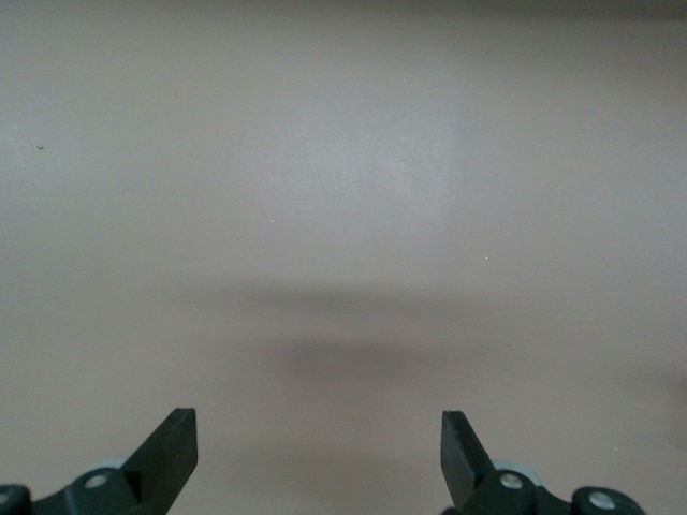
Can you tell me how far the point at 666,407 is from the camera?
0.533m

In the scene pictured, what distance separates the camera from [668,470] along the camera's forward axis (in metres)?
0.541

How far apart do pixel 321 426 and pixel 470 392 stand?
0.201 metres

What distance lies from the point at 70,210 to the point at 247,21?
1.080ft

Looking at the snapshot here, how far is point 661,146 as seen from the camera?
501 millimetres

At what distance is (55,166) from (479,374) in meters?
0.608

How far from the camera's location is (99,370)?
555 mm

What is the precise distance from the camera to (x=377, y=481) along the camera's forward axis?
1.824 ft

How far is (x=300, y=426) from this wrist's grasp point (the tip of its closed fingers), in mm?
422

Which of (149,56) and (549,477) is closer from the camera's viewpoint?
(149,56)

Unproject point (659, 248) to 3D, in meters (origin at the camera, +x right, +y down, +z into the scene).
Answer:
(0.389, -0.017, 0.513)

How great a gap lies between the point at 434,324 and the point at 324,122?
28.8 cm

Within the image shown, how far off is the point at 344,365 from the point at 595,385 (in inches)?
12.83

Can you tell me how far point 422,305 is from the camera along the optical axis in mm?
530

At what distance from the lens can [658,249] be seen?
1.684 feet

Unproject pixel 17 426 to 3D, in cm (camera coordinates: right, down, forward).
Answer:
(-45.1, 22.5, 56.6)

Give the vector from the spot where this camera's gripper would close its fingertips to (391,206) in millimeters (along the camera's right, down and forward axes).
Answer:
(66, -132, 355)

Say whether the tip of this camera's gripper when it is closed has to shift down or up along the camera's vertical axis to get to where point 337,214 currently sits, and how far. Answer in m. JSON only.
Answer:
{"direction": "up", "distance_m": 0.123}

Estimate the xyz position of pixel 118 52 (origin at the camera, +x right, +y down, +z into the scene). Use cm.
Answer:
(-28.3, -26.1, 51.2)

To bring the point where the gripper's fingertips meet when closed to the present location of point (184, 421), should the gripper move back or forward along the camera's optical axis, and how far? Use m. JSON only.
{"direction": "back", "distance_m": 0.025}

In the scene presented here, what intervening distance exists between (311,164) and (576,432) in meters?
0.488

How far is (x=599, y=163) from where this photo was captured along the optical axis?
1.658ft

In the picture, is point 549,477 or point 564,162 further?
point 549,477

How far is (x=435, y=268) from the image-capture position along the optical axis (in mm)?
525
